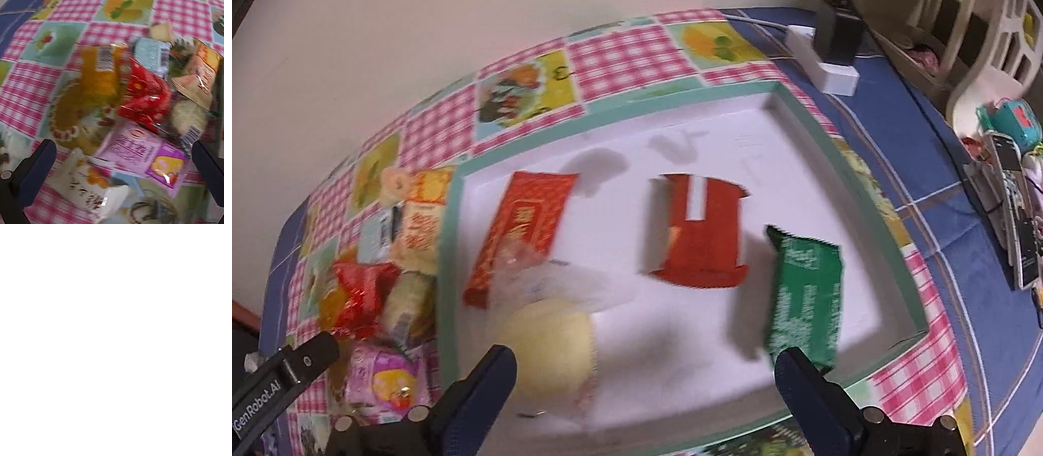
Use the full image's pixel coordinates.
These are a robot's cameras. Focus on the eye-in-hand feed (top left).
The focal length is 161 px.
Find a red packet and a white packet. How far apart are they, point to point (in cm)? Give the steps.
Red packet: pixel (144, 98), depth ≈ 16.8 cm
White packet: pixel (95, 189), depth ≈ 15.4 cm
Gap across the image ≈ 11.5 cm
Depth gap = 16.8 − 15.4 = 1.4 cm
Distance = √(gap across the image² + depth gap²) = √(11.5² + 1.4²) = 11.6 cm
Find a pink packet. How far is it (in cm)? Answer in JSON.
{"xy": [142, 150], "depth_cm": 15.7}
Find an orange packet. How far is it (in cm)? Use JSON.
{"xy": [97, 77], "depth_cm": 19.1}
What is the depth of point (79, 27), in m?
0.29
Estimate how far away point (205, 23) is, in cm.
27.3
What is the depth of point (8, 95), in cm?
23.7
